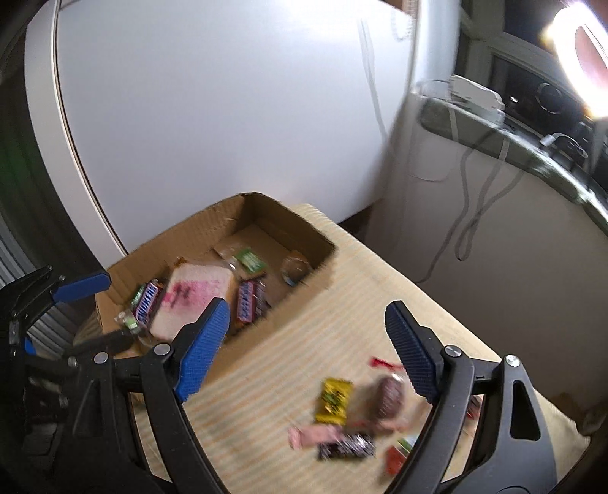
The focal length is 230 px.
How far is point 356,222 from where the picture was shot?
722 millimetres

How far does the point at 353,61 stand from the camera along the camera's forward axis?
11.99 inches

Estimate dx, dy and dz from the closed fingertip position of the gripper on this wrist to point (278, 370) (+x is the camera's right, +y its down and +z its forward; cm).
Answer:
(-2.9, 9.5, 8.1)

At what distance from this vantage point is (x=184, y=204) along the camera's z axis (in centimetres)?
28.2

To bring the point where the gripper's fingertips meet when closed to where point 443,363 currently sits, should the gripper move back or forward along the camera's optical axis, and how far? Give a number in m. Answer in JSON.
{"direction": "back", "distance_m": 0.066}

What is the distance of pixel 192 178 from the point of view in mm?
270

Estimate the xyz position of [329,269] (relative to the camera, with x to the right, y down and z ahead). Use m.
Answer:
(0.026, 0.031, 0.249)

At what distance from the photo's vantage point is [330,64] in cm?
28.6

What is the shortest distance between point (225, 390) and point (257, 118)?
326mm

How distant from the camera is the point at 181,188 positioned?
26.6cm

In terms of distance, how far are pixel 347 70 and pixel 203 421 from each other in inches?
20.13

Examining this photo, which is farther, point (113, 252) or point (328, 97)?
point (328, 97)

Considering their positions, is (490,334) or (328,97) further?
(490,334)

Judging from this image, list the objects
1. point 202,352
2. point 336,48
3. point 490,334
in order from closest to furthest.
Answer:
point 202,352 < point 336,48 < point 490,334

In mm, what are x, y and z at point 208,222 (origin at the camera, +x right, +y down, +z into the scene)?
(-132, -24, 300)

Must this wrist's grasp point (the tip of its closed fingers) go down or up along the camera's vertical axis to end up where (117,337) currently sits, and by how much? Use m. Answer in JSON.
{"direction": "down", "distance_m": 0.022}

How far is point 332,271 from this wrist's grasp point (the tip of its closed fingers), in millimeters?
134

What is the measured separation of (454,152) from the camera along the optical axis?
0.42 meters

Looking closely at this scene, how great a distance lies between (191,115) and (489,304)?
0.73 metres

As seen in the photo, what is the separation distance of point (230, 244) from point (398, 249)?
1.735 feet

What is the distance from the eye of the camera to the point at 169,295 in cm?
22.1

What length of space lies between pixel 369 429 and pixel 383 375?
6.1 centimetres

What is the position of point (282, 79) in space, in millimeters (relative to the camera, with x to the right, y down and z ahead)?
(-31, -216, 263)

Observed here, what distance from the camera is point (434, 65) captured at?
0.42m

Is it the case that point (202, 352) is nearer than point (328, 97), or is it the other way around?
point (202, 352)

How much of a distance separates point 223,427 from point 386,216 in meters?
0.65

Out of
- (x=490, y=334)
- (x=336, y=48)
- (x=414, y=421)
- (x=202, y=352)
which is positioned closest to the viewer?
(x=202, y=352)
